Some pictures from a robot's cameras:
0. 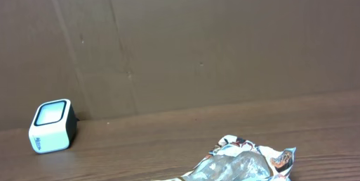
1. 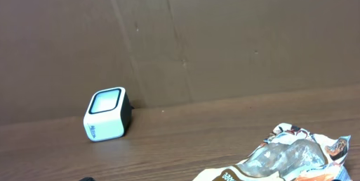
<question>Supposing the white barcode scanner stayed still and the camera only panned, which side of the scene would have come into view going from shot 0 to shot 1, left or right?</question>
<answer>Left</answer>
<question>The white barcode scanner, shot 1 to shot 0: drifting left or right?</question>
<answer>Left</answer>
